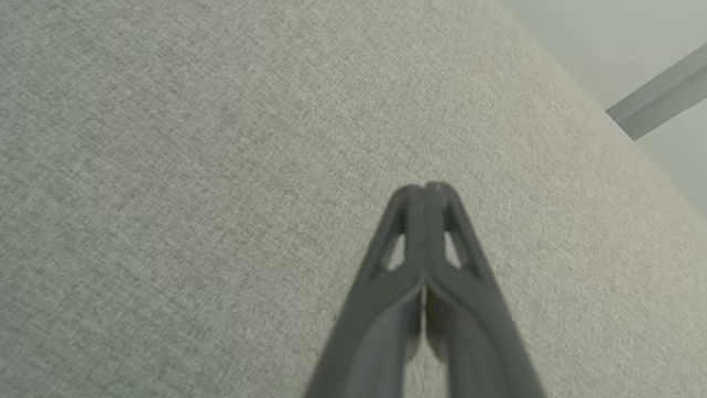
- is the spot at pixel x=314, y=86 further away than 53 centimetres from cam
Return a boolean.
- false
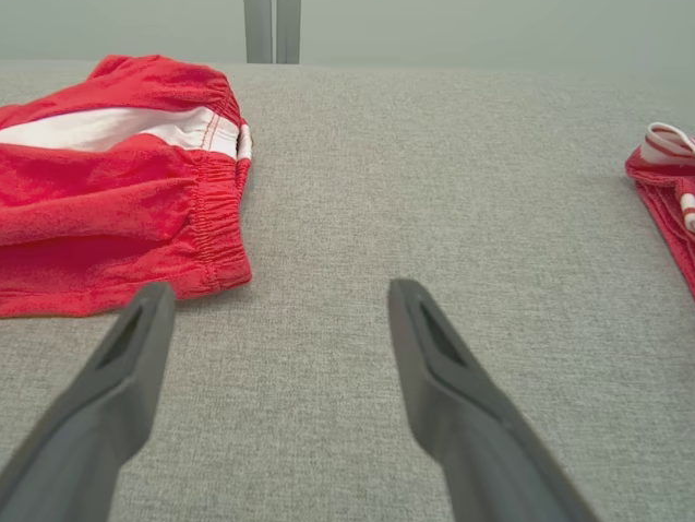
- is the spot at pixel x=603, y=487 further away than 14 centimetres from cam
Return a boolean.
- true
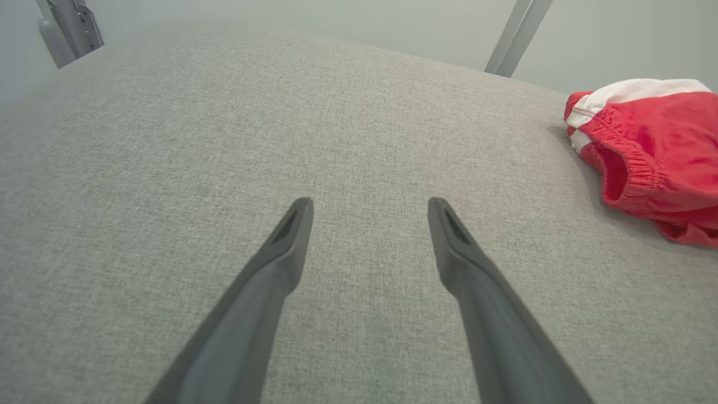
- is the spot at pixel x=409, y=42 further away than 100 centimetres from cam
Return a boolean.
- false
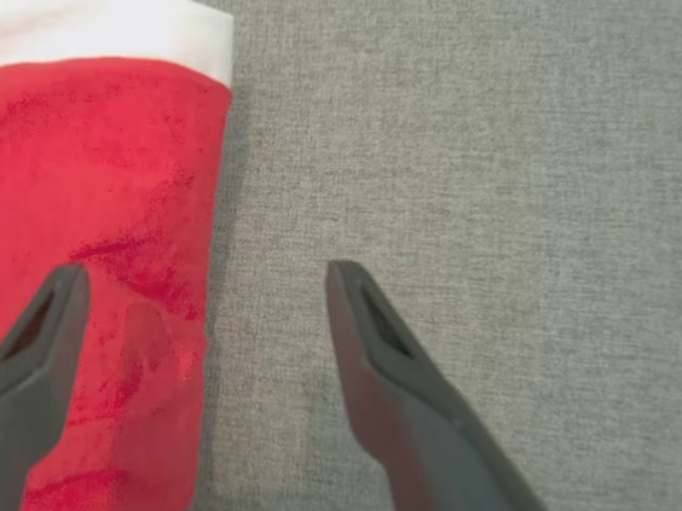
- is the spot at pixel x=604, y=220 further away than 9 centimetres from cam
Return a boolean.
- true
